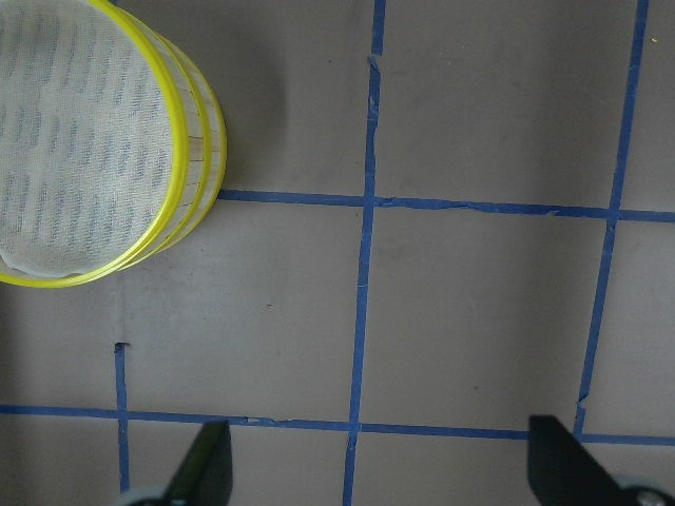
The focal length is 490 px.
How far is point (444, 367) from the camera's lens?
503 millimetres

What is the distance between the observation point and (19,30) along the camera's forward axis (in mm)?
362

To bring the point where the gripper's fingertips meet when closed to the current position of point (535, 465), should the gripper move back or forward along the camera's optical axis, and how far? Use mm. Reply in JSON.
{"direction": "back", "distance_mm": 20}

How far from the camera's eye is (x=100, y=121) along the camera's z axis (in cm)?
37.5

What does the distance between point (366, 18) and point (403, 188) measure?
0.512 ft

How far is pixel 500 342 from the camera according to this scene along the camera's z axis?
1.631ft

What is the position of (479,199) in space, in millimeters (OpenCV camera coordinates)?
(134, -51, 470)

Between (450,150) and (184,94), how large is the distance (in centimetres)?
24.2

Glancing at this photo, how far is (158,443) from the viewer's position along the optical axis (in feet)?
1.722

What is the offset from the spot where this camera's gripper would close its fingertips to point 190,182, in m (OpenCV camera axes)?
(-0.124, -0.110, 0.208)

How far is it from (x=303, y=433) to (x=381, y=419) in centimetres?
8.4

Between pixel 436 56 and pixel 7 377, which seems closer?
pixel 436 56

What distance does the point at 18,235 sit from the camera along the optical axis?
0.392 meters

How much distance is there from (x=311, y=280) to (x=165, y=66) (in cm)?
23.6

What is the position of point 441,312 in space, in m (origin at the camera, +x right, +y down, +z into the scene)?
(0.102, 0.060, 0.492)

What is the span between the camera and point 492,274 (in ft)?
1.587

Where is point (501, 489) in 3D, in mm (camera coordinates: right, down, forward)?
(175, 256, 529)

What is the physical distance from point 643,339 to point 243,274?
16.11 inches

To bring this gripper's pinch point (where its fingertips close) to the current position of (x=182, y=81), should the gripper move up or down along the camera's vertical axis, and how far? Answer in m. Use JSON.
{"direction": "up", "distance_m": 0.185}

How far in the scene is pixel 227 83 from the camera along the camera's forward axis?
453 millimetres

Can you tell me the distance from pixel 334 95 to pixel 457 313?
0.798 feet

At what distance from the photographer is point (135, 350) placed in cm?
50.5

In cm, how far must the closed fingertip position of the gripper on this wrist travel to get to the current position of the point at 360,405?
36.7

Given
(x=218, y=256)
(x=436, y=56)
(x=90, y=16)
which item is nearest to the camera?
(x=90, y=16)

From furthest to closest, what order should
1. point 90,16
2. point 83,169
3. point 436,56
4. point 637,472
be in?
point 637,472, point 436,56, point 83,169, point 90,16

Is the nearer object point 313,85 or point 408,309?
point 313,85

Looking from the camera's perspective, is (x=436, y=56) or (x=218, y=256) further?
(x=218, y=256)
